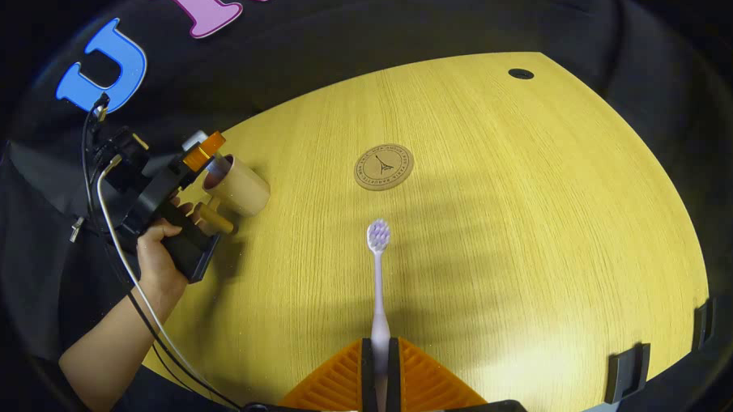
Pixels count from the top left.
- is the surface at x=402, y=51 closer than 0.8 m to the camera
(Y/N)
- Y.
- does the surface at x=350, y=61 exceed 0.2 m in distance from the camera
(Y/N)
- Y.
- Give me the direct distance from the surface at x=316, y=209 to the surface at x=514, y=281. Roughly is fine.
- ~0.28 m
